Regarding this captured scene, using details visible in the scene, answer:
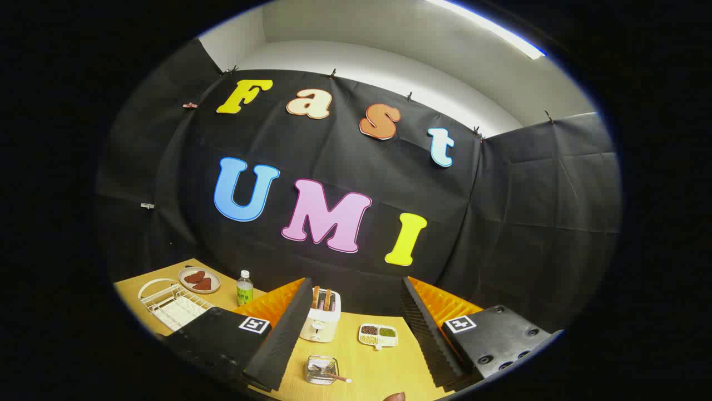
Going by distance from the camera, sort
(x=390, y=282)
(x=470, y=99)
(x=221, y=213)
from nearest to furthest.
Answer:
(x=221, y=213), (x=390, y=282), (x=470, y=99)

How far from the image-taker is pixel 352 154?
0.820 m

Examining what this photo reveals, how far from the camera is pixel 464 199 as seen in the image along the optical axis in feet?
3.139

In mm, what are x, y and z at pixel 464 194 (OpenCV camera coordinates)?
(612, -92, 954)

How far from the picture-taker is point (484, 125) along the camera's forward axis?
105.8cm

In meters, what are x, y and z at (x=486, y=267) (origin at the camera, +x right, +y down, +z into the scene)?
(0.661, 0.356, 0.738)

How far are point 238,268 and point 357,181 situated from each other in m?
0.736

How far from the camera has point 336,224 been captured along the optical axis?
0.782m

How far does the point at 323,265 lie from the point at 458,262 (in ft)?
2.399

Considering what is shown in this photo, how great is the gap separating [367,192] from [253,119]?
0.736m

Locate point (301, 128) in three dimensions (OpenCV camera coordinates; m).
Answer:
(-0.285, -0.434, 0.770)

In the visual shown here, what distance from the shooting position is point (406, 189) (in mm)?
871

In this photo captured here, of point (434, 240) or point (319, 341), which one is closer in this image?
point (319, 341)

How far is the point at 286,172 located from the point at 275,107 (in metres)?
0.442

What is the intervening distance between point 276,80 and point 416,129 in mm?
919

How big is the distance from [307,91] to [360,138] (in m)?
0.465

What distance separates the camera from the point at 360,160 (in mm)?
828

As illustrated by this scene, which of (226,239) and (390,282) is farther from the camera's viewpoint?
(390,282)

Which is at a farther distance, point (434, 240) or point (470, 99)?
point (470, 99)

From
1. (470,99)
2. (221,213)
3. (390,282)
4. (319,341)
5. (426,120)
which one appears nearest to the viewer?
(319,341)

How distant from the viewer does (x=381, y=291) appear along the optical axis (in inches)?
32.29

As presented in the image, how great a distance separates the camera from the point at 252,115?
71.3 centimetres

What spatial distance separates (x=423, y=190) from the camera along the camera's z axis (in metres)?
0.893
